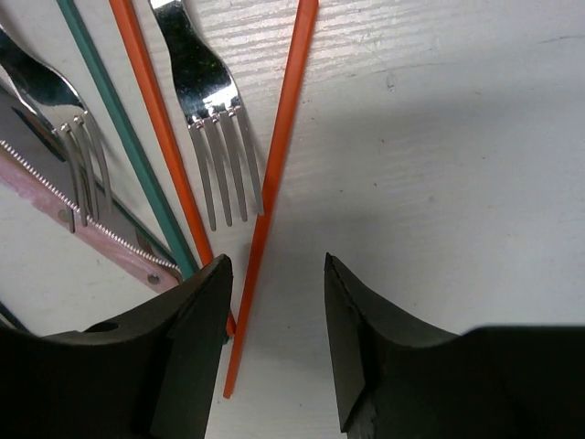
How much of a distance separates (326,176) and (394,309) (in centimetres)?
7.0

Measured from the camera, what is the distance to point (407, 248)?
155 millimetres

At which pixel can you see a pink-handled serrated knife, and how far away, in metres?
[101,243], 0.160 metres

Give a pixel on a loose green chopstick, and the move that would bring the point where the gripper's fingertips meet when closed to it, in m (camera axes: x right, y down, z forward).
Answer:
[122,128], offset (-0.063, -0.056, -0.005)

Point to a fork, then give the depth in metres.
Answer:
(206, 101), 0.140 metres

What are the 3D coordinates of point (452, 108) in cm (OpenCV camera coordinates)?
(6.0, -4.4, 13.4)

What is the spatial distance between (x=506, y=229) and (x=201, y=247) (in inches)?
5.15

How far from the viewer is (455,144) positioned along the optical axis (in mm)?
138

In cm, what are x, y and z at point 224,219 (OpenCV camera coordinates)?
(-3.0, -0.3, 15.7)

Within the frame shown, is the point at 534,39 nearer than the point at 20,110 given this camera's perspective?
Yes

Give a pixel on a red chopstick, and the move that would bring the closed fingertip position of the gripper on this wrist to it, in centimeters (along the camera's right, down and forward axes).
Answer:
(273, 175), offset (-0.1, -3.7, -0.3)

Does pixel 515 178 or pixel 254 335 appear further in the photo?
pixel 254 335

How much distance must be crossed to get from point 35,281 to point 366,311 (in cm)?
17.2

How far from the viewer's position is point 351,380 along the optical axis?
0.088 meters

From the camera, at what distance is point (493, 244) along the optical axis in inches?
5.93

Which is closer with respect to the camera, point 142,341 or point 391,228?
point 142,341

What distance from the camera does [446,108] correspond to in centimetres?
13.4

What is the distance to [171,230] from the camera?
0.520ft

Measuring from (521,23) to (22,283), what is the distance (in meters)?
0.244

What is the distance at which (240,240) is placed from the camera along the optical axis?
160 millimetres

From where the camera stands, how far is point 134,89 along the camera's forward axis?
0.463ft
